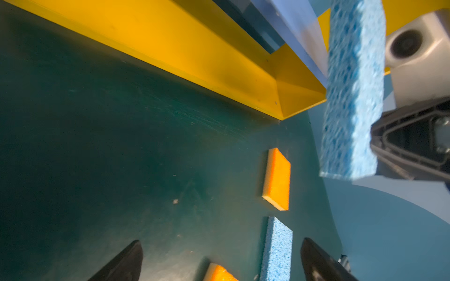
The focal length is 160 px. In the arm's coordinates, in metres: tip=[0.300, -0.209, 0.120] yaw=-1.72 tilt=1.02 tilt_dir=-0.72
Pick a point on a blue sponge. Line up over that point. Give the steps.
Blue sponge: pixel (355, 86)
Where the gripper would land: (152, 232)
Gap right in the image ≈ 0.041 m
Gap up in the image ≈ 0.083 m
Image right, in the arm's axes = (cos(yaw), sin(yaw)) = (cos(-1.72), sin(-1.72)) = (-0.149, -0.989)
Image up, in the arm's axes = (-sin(yaw), cos(yaw)) = (0.989, -0.149)
Move = gap right × image right + gap up × image up = 0.041 × (-0.149, -0.989) + 0.083 × (0.989, -0.149) = (0.076, -0.053) m
Target = tip + move = (0.300, -0.209) + (0.076, -0.053) = (0.376, -0.262) m
Distance to move = √(0.076² + (-0.053)²) = 0.093 m
Already lined up (within 0.02 m)? 0.093 ≥ 0.02, so no
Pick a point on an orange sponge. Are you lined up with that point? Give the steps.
Orange sponge: pixel (275, 192)
Where the gripper would land: (152, 232)
Gap right in the image ≈ 0.227 m
Gap up in the image ≈ 0.052 m
Image right, in the arm's axes = (cos(yaw), sin(yaw)) = (cos(-1.72), sin(-1.72)) = (-0.149, -0.989)
Image up, in the arm's axes = (-sin(yaw), cos(yaw)) = (0.989, -0.149)
Move = gap right × image right + gap up × image up = 0.227 × (-0.149, -0.989) + 0.052 × (0.989, -0.149) = (0.018, -0.232) m
Target = tip + move = (0.300, -0.209) + (0.018, -0.232) = (0.318, -0.441) m
Distance to move = √(0.018² + (-0.232)²) = 0.233 m
Lined up (within 0.02 m)? 0.233 ≥ 0.02, so no
